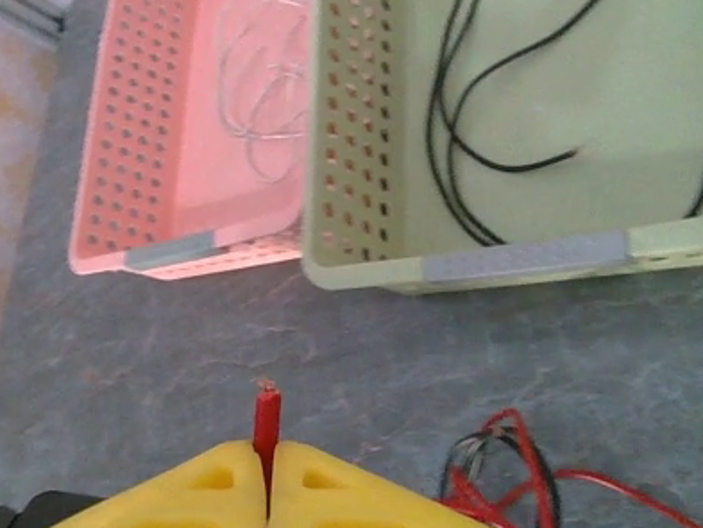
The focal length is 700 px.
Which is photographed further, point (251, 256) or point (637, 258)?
point (251, 256)

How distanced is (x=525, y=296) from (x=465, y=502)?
0.334ft

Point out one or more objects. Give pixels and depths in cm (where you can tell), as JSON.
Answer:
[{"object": "black cable", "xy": [499, 61]}, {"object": "pale wire", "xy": [267, 97]}, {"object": "red cable", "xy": [267, 410]}, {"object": "pink basket", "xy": [95, 133], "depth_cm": 48.7}, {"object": "green basket", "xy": [553, 262], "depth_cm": 26.5}]

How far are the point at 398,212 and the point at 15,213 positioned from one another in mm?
546

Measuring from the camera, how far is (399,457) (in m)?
0.377

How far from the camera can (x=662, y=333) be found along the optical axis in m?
0.319

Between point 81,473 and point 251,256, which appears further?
point 81,473

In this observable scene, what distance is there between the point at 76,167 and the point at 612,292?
19.90 inches

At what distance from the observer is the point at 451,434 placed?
1.193 ft

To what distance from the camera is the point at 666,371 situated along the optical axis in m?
0.315

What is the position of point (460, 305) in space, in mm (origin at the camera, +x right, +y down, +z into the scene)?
(56, 21, 378)

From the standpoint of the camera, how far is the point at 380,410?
1.283 feet

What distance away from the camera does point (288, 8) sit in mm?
510

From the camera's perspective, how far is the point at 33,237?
26.14 inches

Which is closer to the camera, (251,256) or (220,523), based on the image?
(220,523)

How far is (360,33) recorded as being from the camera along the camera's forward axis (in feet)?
1.300

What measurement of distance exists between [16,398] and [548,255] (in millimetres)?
523

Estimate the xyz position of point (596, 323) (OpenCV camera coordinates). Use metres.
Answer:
(0.111, 0.026, 0.336)
